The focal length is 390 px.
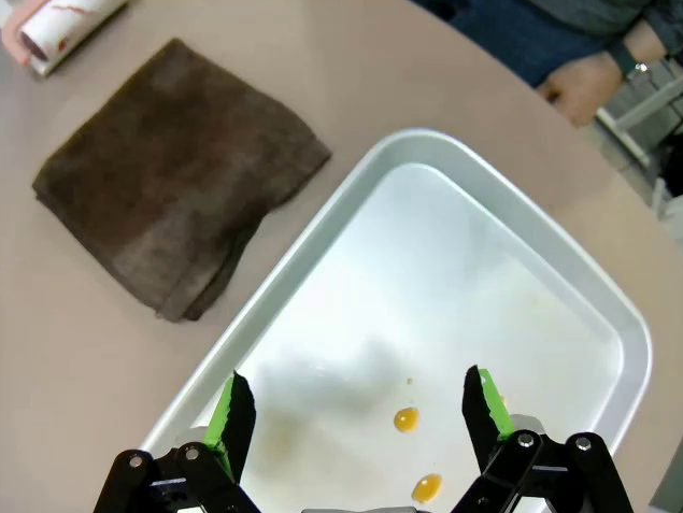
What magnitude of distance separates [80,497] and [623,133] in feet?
5.432

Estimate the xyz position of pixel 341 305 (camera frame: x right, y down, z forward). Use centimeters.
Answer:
(0.0, 3.2, 25.2)

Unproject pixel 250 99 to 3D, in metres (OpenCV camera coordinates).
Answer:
(-0.065, -0.113, 0.262)

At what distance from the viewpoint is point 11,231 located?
0.230m

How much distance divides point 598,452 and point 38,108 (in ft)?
1.364

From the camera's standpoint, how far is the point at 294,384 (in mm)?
239

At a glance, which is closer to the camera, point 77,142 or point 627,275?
point 77,142

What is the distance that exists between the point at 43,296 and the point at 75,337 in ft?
0.137

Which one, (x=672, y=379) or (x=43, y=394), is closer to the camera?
(x=43, y=394)

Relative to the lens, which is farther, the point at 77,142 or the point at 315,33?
the point at 315,33

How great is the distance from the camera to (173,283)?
0.225 metres

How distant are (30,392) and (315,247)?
0.785 ft

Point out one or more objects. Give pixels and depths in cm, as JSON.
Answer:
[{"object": "metal tray", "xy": [325, 230], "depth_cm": 24.3}]

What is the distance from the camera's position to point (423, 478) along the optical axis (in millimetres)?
239

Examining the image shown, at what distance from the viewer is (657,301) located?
0.294 metres

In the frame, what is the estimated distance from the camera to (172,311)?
224mm

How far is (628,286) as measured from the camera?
0.291 m

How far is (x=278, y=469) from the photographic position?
227 millimetres
